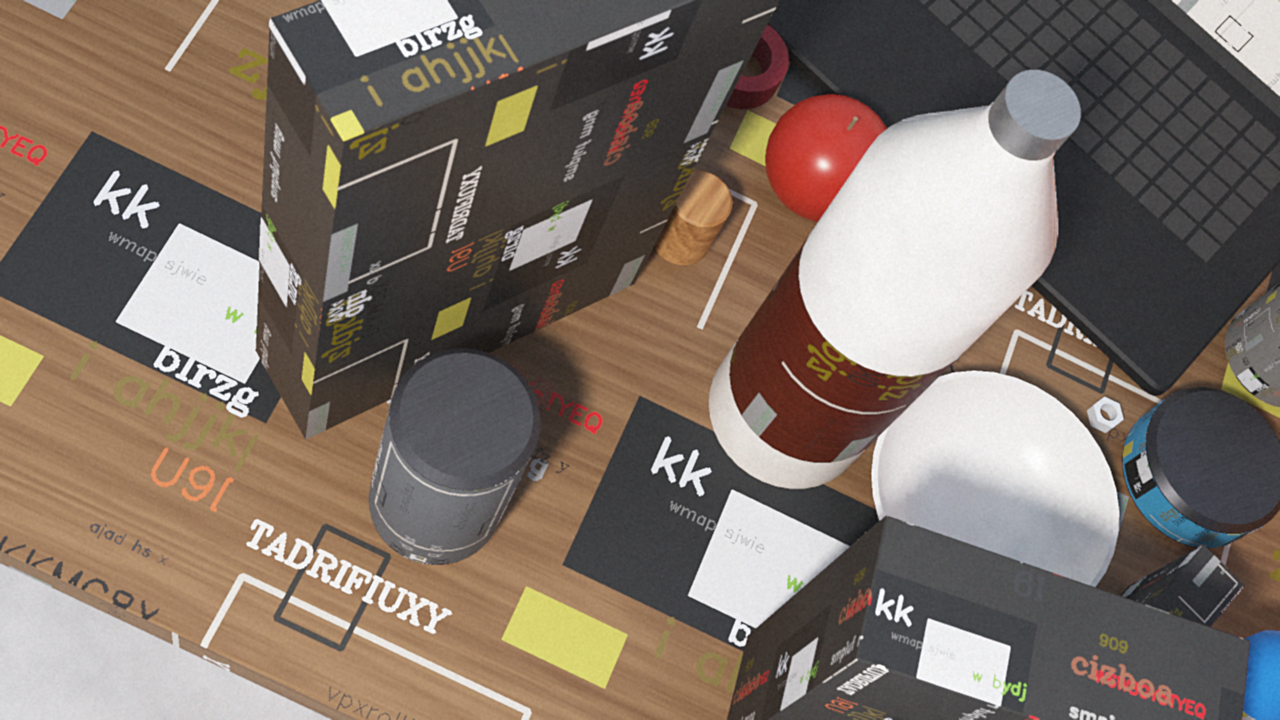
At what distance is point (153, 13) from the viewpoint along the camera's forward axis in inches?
35.43

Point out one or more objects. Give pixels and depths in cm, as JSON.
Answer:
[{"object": "cylinder", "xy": [695, 219], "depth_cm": 87.0}, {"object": "nut", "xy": [1112, 413], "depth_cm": 93.3}]

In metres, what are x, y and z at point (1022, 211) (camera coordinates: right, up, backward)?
(0.148, 0.058, -0.643)

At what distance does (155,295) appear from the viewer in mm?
837

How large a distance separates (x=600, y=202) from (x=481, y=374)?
99mm

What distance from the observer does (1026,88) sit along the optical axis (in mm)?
615

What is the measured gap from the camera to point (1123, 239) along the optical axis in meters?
0.973

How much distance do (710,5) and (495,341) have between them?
0.273m

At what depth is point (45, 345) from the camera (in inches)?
32.03

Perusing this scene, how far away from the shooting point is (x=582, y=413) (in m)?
0.864

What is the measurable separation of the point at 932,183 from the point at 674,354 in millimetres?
269

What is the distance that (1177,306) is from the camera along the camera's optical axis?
96.2 cm

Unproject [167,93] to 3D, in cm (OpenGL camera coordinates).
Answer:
(-25.2, 14.2, -88.3)

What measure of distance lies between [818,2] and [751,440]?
0.298 meters

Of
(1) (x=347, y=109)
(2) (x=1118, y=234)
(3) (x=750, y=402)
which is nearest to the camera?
(1) (x=347, y=109)

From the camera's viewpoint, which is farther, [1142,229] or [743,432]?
[1142,229]

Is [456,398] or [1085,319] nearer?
[456,398]

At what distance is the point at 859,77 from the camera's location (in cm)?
97.6
